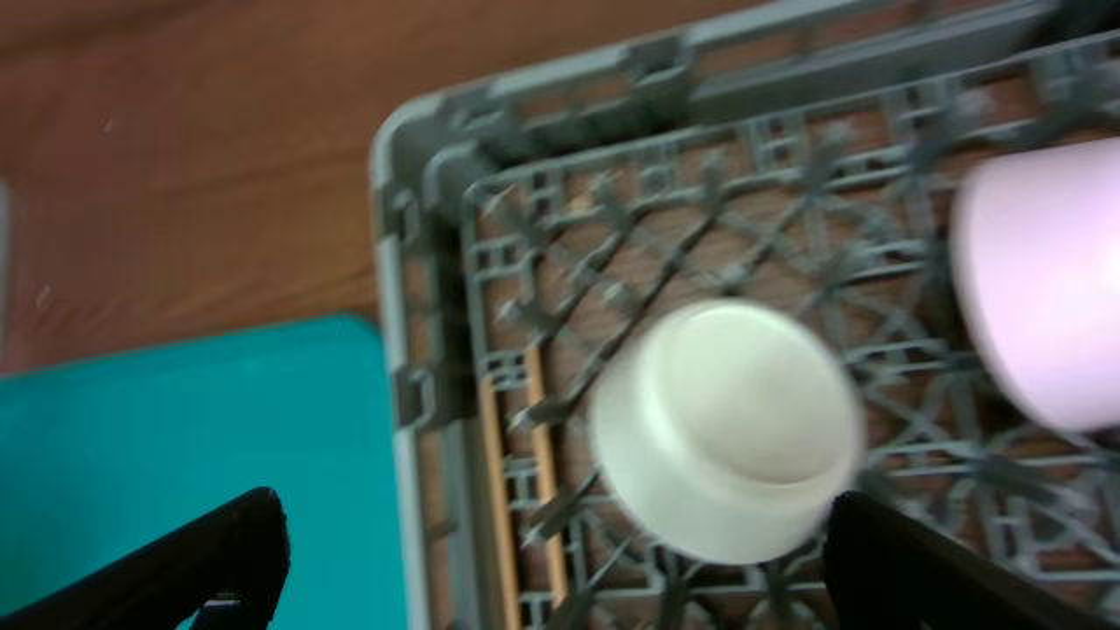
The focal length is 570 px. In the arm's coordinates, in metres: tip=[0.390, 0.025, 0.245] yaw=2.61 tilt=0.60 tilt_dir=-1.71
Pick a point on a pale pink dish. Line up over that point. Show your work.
Pale pink dish: pixel (1036, 216)
Where the gripper would land: (642, 441)
Offset right in the picture ≈ 0.141 m
Offset up in the picture ≈ 0.082 m
Picture right, in the arm's axes = (cos(yaw), sin(yaw)) = (cos(2.61), sin(2.61)) = (-0.862, 0.507)
Picture up, in the arm's axes = (-sin(yaw), cos(yaw)) = (-0.507, -0.862)
Move = offset right · picture right + offset up · picture up = 0.141 · (-0.862, 0.507) + 0.082 · (-0.507, -0.862) = (-0.163, 0.001) m
New position = tip + move = (0.390, 0.025) + (-0.163, 0.001) = (0.227, 0.026) m
Distance to move = √((-0.163)² + 0.001²) = 0.163 m
Lined up before the move (within 0.02 m)? 0.163 ≥ 0.02, so no
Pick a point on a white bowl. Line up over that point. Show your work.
White bowl: pixel (725, 417)
Where the gripper would land: (642, 441)
Offset right in the picture ≈ 0.032 m
Offset up in the picture ≈ 0.009 m
Picture right, in the arm's axes = (cos(yaw), sin(yaw)) = (cos(2.61), sin(2.61)) = (-0.862, 0.507)
Picture up, in the arm's axes = (-sin(yaw), cos(yaw)) = (-0.507, -0.862)
Move = offset right · picture right + offset up · picture up = 0.032 · (-0.862, 0.507) + 0.009 · (-0.507, -0.862) = (-0.032, 0.008) m
New position = tip + move = (0.390, 0.025) + (-0.032, 0.008) = (0.358, 0.033) m
Distance to move = √((-0.032)² + 0.008²) = 0.033 m
Lined up before the move (within 0.02 m)? 0.033 ≥ 0.02, so no
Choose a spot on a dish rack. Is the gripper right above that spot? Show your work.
Dish rack: pixel (566, 207)
Where the gripper would land: (642, 441)
Offset right in the picture ≈ -0.057 m
Offset up in the picture ≈ 0.131 m
Picture right, in the arm's axes = (cos(yaw), sin(yaw)) = (cos(2.61), sin(2.61)) = (-0.862, 0.507)
Picture up, in the arm's axes = (-sin(yaw), cos(yaw)) = (-0.507, -0.862)
Move = offset right · picture right + offset up · picture up = -0.057 · (-0.862, 0.507) + 0.131 · (-0.507, -0.862) = (-0.017, -0.142) m
New position = tip + move = (0.390, 0.025) + (-0.017, -0.142) = (0.373, -0.117) m
Distance to move = √((-0.017)² + (-0.142)²) = 0.143 m
Lined up (within 0.02 m)? 0.143 ≥ 0.02, so no
